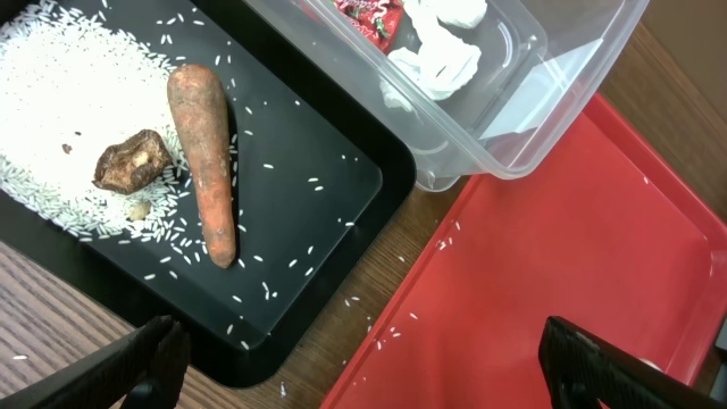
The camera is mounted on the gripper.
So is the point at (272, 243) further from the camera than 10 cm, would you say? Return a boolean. True
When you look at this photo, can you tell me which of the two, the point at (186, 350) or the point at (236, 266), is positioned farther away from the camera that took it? The point at (236, 266)
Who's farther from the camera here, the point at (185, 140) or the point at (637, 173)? The point at (637, 173)
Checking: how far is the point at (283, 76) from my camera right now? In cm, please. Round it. 26 cm
